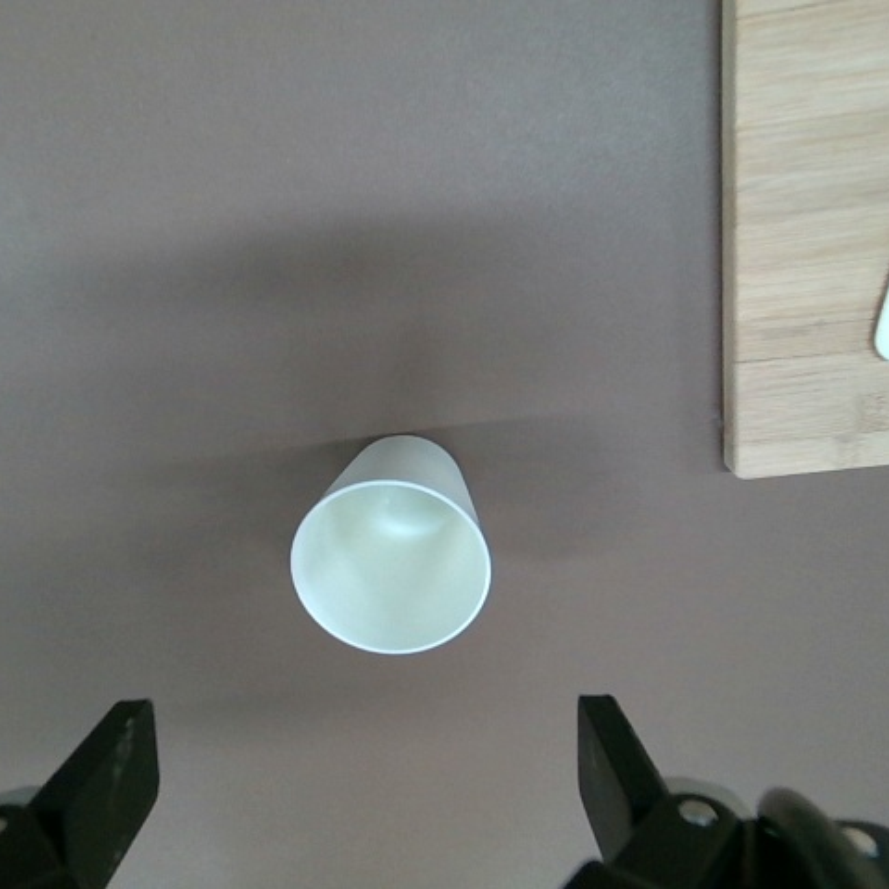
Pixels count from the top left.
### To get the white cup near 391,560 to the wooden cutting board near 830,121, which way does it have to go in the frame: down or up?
Up

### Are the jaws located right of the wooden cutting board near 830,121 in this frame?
Nope

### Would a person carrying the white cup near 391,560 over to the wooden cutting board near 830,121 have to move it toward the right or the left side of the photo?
Right

